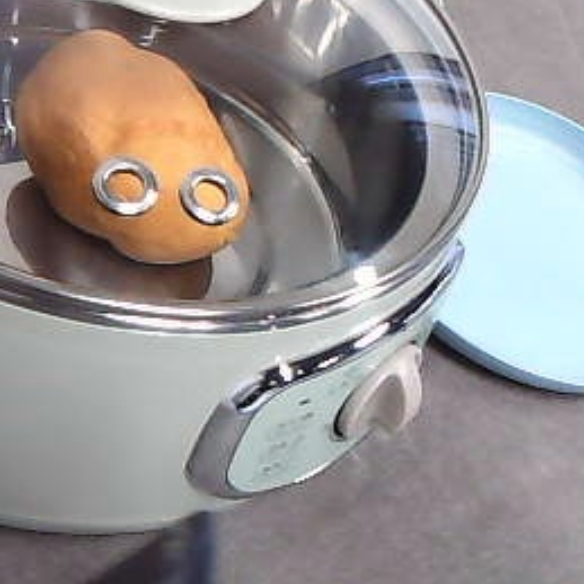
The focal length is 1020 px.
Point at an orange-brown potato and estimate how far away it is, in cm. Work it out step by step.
Position in the image: (129, 140)
Edges: (38, 60), (224, 247)
Size in the image = sqrt((224 - 38)^2 + (247 - 60)^2) = 264 px
Physical size ≈ 9.4 cm
Distance = focal length * physical size / size in the image = 1020 * 9.4 / 264 = 36.3 cm
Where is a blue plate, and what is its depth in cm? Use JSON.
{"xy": [578, 255], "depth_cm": 56.0}
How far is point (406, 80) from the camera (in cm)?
39.7
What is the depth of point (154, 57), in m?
0.378
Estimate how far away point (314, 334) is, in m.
0.298
